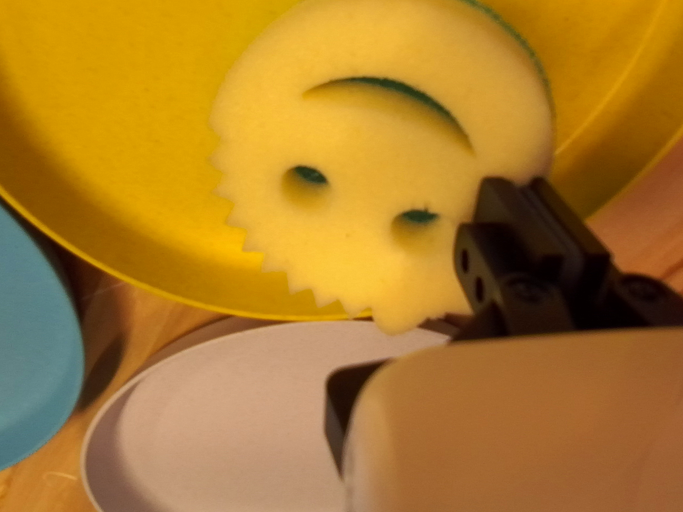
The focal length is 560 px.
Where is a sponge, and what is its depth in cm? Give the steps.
Position in the image: (375, 158)
Opposite edges: (232, 65), (476, 199)
Size in pixels = √((476 - 232)² + (199 - 65)²) = 278 px
Physical size ≈ 7.7 cm
Distance = focal length · physical size / size in pixels = 560 · 7.7 / 278 = 15.5 cm
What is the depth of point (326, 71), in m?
0.15
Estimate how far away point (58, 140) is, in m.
0.20
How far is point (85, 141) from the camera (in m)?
0.20
